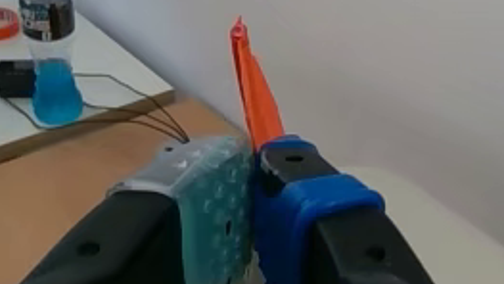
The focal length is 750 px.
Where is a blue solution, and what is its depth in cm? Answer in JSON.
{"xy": [58, 98], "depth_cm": 107.8}
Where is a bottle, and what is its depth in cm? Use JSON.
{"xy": [45, 6], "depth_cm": 97.4}
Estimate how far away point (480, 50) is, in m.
0.76
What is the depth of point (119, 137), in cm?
108.4
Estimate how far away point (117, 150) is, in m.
1.06
